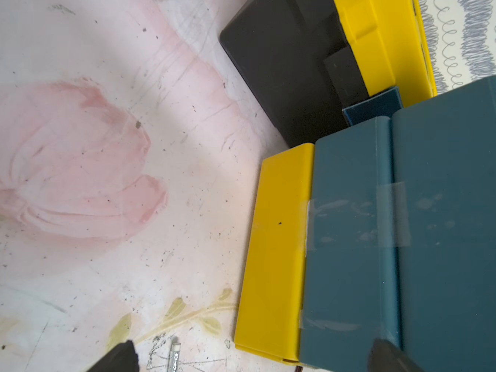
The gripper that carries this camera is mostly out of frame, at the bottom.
forward reach from the fingertips to the yellow lowest drawer @ (267, 336):
9.2 centimeters
lateral correction for the yellow lowest drawer @ (267, 336):
right
